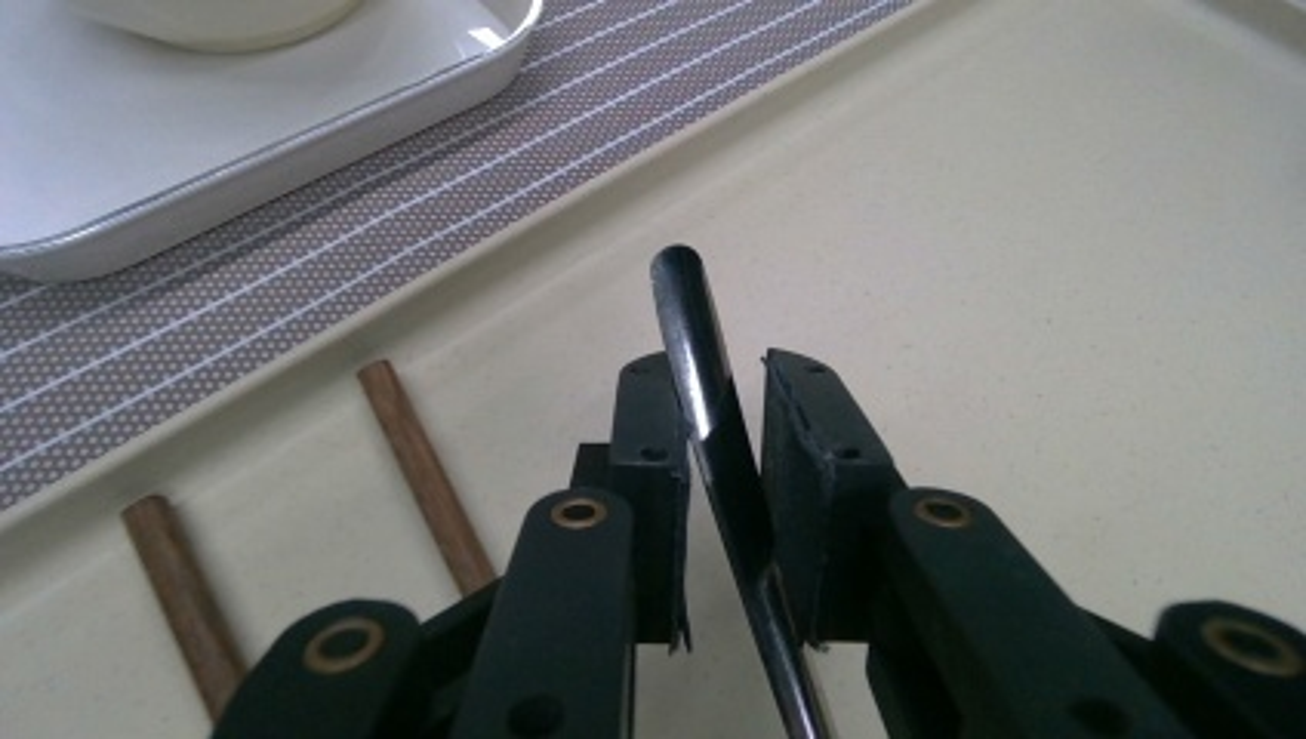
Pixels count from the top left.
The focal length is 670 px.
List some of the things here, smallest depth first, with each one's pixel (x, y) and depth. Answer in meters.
1. brown wooden stick: [152, 524], 0.113 m
2. brown wooden stick: [469, 565], 0.117 m
3. gray striped placemat: [90, 367], 0.135 m
4. white tray: [118, 149], 0.161 m
5. white tray: [1048, 247], 0.165 m

